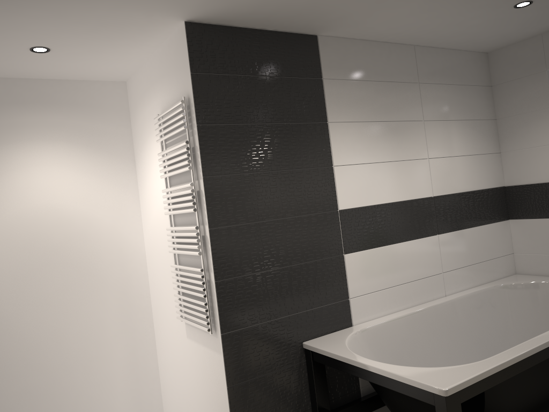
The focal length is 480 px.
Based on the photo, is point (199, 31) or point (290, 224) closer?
point (199, 31)

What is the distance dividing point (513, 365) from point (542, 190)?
196cm

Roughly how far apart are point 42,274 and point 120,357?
800 mm

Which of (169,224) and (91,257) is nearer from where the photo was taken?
(169,224)

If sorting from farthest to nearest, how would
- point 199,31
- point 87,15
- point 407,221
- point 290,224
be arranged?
point 407,221 > point 290,224 > point 199,31 > point 87,15

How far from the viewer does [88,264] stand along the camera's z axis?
10.9 ft

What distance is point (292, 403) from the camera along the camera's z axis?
271 cm

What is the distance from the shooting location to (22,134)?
10.4 ft

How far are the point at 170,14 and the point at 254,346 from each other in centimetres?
182

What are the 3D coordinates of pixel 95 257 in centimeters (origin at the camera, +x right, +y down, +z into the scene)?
(-126, 47, 334)

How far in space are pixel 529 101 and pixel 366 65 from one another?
1461 mm

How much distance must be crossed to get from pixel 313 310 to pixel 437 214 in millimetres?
1278

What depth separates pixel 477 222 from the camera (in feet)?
12.2

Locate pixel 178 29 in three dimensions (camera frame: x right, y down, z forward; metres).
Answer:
(-0.53, -0.89, 2.62)

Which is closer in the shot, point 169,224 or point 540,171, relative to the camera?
point 169,224

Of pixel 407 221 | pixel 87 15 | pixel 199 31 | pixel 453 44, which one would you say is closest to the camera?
pixel 87 15

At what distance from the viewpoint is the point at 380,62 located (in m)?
3.30

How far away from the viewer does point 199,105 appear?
2548 mm

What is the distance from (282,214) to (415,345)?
4.18 feet

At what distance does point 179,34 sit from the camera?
103 inches

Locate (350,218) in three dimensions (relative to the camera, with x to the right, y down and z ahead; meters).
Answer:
(0.49, 0.18, 3.04)

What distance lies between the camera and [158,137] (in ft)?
10.0

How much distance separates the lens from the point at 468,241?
11.9 ft
